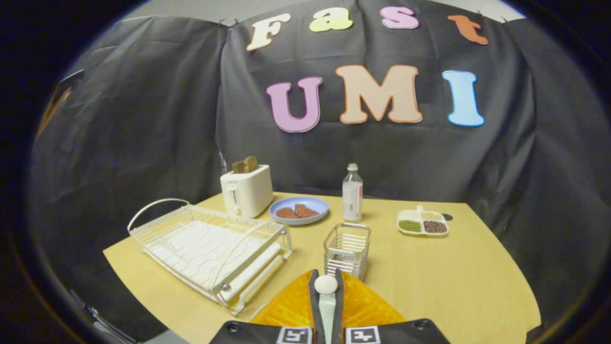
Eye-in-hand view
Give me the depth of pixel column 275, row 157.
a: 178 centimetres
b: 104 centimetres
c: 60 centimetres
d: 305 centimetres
b
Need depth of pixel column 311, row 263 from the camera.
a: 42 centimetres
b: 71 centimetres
a
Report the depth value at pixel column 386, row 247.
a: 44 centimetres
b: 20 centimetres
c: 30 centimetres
a
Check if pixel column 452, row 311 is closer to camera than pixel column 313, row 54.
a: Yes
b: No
a
